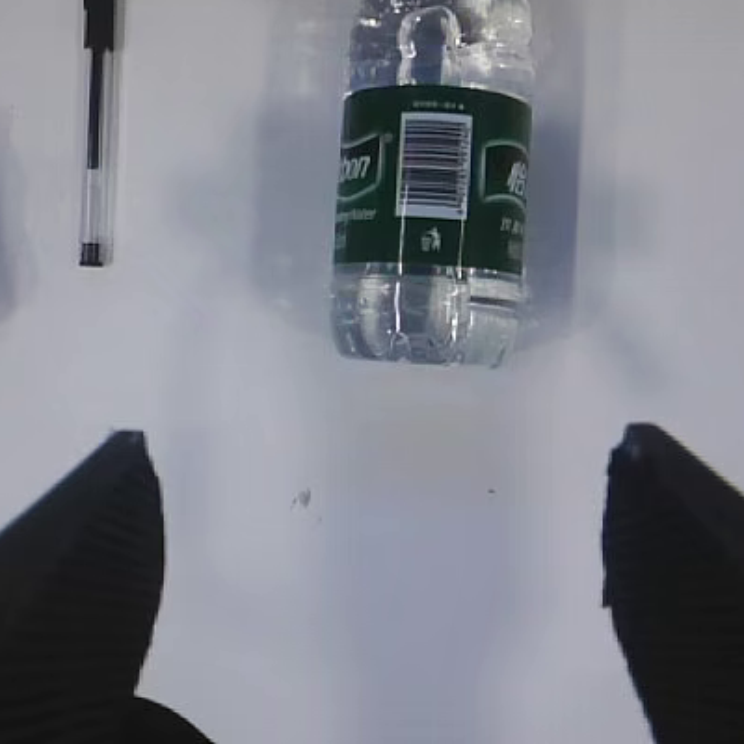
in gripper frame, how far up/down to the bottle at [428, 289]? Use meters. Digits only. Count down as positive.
0.043

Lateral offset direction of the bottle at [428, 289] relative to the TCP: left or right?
right

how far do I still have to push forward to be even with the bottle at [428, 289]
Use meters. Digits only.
0.136

